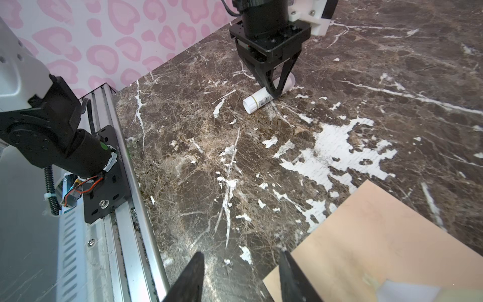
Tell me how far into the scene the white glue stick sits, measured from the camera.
Around 28.4 cm.
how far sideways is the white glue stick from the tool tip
3.8 cm right.
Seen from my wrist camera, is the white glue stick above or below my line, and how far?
3.5 cm up.
